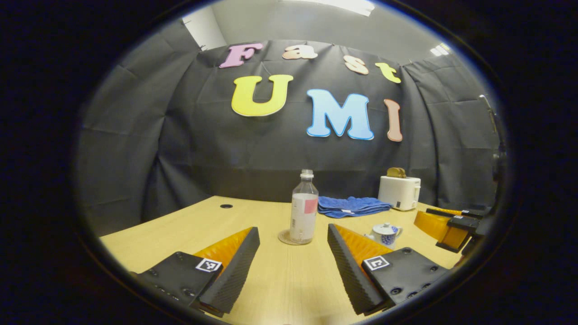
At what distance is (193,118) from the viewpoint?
691 mm

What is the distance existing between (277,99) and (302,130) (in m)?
0.26

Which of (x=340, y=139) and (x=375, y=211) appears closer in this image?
(x=375, y=211)

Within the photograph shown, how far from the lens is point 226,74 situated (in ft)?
2.43

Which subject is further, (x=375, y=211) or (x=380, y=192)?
(x=380, y=192)

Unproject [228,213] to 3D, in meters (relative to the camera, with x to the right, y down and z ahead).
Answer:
(-0.248, 0.221, 0.520)

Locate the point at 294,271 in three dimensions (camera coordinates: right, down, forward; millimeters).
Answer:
(10, 231, 206)

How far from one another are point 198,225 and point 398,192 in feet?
2.80

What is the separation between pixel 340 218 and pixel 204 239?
0.48 meters

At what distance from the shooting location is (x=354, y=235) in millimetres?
111

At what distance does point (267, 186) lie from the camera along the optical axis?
28.54 inches

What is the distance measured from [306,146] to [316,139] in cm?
7.1

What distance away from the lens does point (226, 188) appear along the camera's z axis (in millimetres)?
725

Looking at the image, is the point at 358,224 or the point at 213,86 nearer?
the point at 358,224

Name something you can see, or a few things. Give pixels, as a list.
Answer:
- water bottle (304, 209)

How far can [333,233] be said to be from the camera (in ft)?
0.40

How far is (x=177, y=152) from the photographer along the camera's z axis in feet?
2.22

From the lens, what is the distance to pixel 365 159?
28.85 inches
